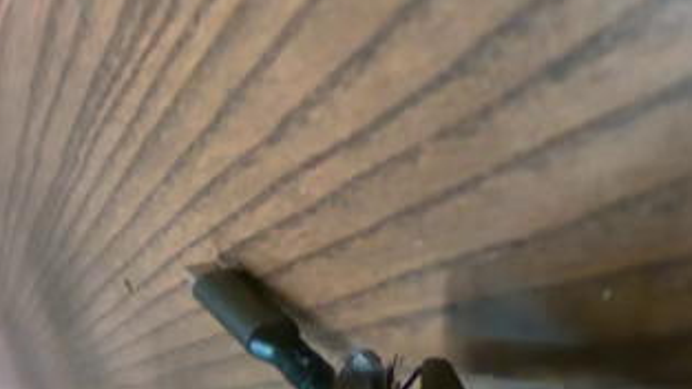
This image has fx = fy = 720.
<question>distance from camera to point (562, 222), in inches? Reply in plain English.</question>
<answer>Looking through the camera, point (562, 222) is about 3.4 inches away.</answer>
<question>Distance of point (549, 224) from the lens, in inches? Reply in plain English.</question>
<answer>The depth of point (549, 224) is 3.4 inches.</answer>
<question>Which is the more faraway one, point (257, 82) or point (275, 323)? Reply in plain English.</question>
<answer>Between point (257, 82) and point (275, 323), the one lying at greater depth is point (275, 323).</answer>
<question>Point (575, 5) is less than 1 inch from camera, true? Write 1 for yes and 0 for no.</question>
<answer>0</answer>
